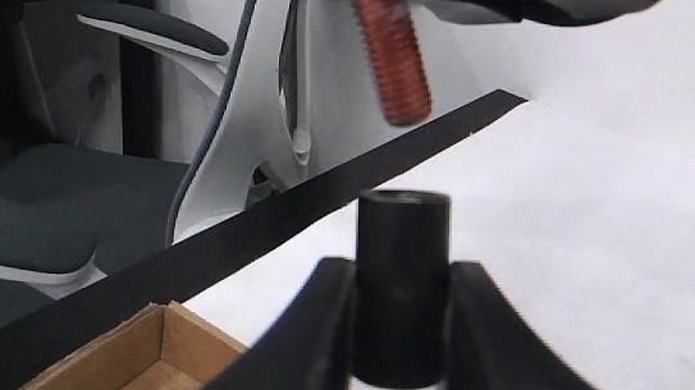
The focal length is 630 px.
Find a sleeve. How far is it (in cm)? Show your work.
Pixel: (402, 234)
Endpoints: (399, 389), (404, 190)
Span in the image = sqrt((404 - 399)^2 + (389 - 190)^2) = 199 px
True span: about 3.4 cm
Distance from the camera = focal length * true span / span in the image = 630 * 3.4 / 199 = 10.8 cm
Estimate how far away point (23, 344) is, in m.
0.381
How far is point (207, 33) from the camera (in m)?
1.077
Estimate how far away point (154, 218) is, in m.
0.904
